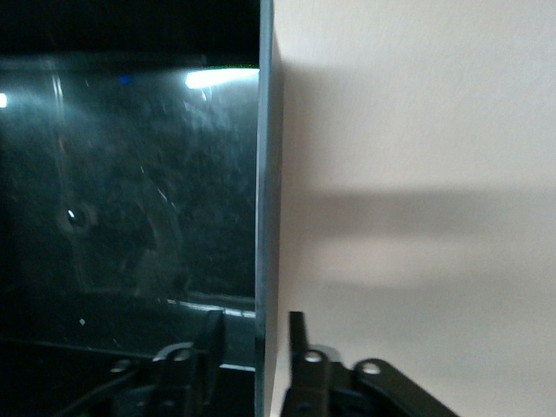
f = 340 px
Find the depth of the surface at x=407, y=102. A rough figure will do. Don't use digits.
twenty centimetres
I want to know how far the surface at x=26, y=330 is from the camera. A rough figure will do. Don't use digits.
twenty-eight centimetres
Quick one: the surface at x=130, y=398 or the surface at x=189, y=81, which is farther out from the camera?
the surface at x=189, y=81
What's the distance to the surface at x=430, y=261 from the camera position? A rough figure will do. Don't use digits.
twenty-two centimetres
